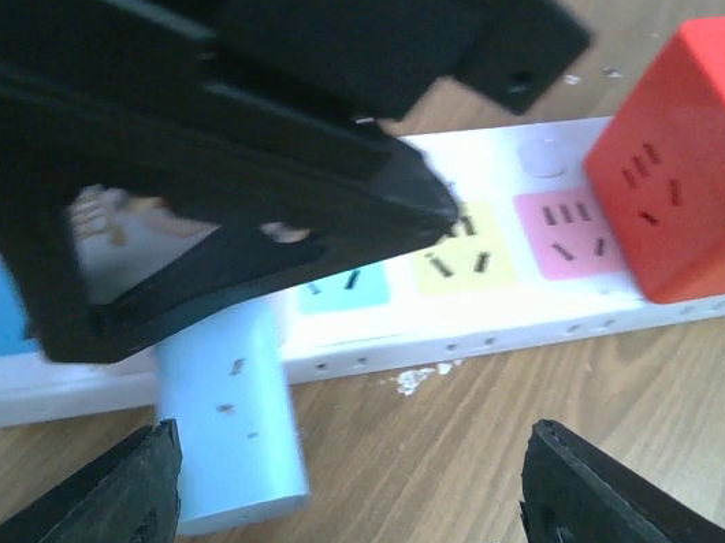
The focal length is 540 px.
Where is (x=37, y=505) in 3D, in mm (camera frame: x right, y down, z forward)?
(-40, 29, 65)

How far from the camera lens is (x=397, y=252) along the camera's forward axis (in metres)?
0.082

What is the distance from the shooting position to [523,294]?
0.554ft

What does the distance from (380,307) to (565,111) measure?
151 mm

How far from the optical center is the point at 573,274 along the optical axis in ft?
0.570

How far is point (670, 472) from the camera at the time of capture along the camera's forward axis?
177mm

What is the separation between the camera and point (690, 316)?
0.633 feet

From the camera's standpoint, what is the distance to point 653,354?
0.196 m

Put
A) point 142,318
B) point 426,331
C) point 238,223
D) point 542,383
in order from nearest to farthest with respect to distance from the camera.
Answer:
point 238,223 → point 142,318 → point 426,331 → point 542,383

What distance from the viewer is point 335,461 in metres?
0.170

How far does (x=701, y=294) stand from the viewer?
0.166 metres

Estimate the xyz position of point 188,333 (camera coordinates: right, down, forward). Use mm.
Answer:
(-37, 13, 111)

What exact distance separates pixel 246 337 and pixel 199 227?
0.99 inches

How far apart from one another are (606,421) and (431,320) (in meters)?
0.074

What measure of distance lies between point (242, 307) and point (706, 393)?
0.554ft

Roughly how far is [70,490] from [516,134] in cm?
18.0

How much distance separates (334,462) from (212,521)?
7.3 centimetres

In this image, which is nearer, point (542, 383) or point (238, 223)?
point (238, 223)

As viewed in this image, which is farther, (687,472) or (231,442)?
(687,472)

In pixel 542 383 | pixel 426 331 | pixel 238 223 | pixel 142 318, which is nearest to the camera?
pixel 238 223

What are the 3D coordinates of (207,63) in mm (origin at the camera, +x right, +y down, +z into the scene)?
(-14, -18, 47)

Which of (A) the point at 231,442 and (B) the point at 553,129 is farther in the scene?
(B) the point at 553,129

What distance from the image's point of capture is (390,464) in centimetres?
17.1
